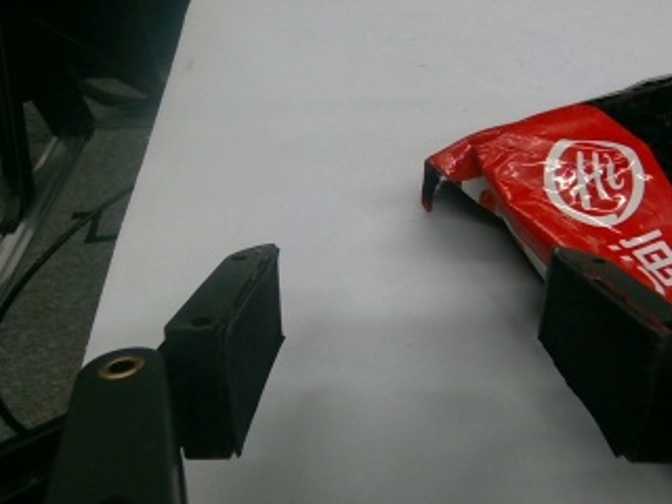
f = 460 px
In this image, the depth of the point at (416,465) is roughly 11.1 cm.
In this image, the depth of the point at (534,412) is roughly 11.6 cm.
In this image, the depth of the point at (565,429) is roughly 11.3 cm.
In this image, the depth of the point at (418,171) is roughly 17.2 cm.
